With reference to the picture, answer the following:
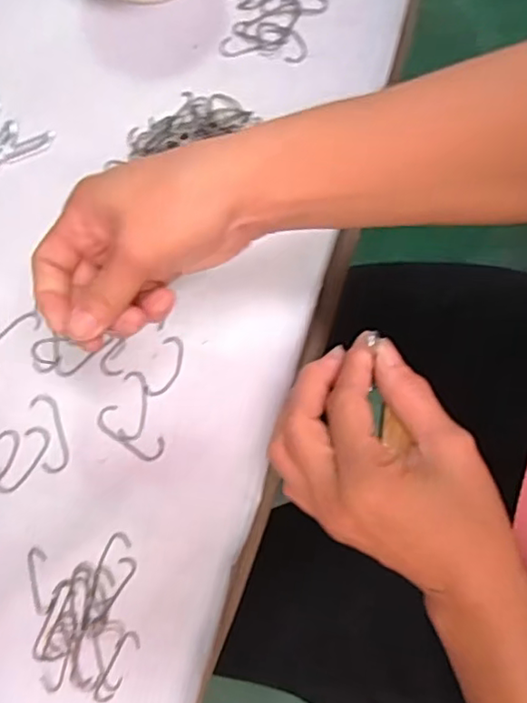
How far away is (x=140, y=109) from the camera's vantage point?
43.1cm

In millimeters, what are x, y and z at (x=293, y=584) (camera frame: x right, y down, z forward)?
(22, 175, 418)

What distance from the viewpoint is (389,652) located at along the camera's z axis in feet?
1.26

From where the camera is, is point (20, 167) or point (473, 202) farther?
point (20, 167)

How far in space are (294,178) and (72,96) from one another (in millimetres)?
223

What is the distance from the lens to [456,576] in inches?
9.55

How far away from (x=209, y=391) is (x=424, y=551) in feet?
0.56

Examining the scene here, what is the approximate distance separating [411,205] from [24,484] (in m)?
0.26

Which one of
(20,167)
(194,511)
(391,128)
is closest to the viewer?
(391,128)

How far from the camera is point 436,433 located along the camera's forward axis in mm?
256

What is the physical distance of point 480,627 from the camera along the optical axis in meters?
0.24

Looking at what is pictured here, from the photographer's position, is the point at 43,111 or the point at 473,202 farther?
the point at 43,111

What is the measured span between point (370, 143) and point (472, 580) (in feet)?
0.63

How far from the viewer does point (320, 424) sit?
0.27m

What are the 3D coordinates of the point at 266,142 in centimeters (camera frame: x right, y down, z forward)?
(0.0, -8.4, 27.7)

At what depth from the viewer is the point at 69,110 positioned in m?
0.43

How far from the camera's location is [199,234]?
0.935 feet

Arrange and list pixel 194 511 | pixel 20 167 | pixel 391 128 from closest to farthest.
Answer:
pixel 391 128, pixel 194 511, pixel 20 167

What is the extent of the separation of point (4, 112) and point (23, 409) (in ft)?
0.68

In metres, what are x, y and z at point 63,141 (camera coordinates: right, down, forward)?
(-0.134, -0.132, 0.424)

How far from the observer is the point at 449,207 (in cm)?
30.3

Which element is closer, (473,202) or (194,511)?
(473,202)

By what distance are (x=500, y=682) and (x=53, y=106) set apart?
42.9cm
